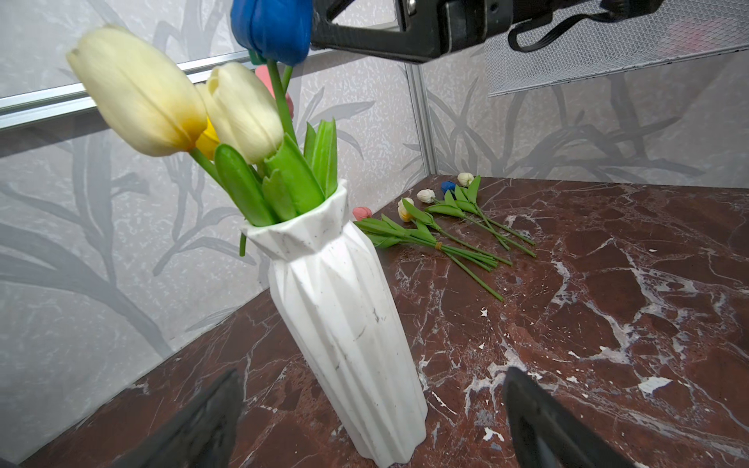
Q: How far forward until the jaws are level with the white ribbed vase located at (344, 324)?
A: Estimated 6.9 centimetres.
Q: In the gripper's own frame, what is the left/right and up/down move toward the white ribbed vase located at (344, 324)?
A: Move the gripper 1.7 centimetres to the left and 4.0 centimetres down.
